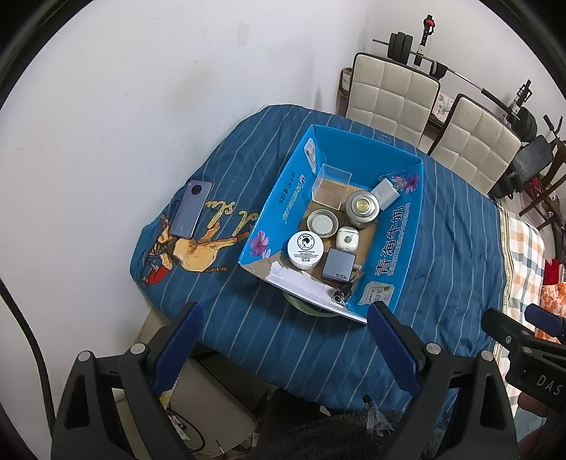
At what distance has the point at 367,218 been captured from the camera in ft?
1.29

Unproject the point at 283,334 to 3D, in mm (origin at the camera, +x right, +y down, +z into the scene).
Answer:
(-2, 182, 381)

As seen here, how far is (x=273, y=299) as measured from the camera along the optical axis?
1.339ft

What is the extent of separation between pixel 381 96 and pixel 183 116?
0.85 metres

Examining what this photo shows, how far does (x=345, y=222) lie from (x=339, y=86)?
129.8 cm

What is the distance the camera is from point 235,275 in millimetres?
427

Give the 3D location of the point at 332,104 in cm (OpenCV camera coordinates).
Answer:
(32.7, -91.4, 126.0)

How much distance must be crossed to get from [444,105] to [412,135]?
131.6 cm

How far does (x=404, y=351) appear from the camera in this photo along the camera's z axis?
6.8cm

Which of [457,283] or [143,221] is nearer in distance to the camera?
[457,283]

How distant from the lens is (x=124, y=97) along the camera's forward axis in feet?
0.84

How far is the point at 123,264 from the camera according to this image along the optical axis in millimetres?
427

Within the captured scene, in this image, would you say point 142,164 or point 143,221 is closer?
point 142,164

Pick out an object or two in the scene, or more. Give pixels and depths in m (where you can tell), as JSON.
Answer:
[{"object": "silver adapter", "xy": [338, 265], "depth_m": 0.388}, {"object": "white wall", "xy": [124, 106], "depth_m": 0.268}, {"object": "phone", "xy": [191, 208], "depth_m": 0.495}, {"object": "white round jar", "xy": [305, 249], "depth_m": 0.397}, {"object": "white earbud case", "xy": [347, 239], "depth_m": 0.416}, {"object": "clear plastic box", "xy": [331, 186]}]

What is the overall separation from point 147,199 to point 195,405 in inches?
27.48

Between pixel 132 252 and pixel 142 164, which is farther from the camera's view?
pixel 132 252

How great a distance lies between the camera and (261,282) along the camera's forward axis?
422 mm

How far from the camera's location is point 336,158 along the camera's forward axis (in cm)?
45.3
